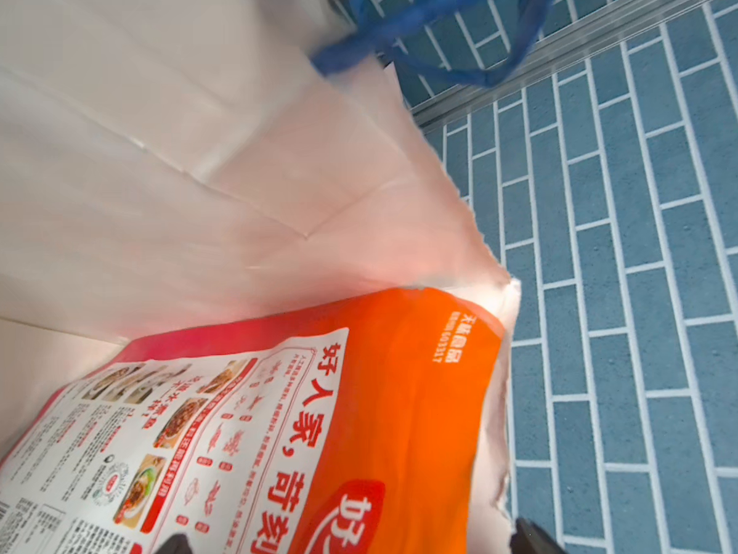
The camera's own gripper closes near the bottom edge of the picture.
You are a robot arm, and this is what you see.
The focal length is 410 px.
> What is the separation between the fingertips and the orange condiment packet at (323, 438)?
2.5 cm.
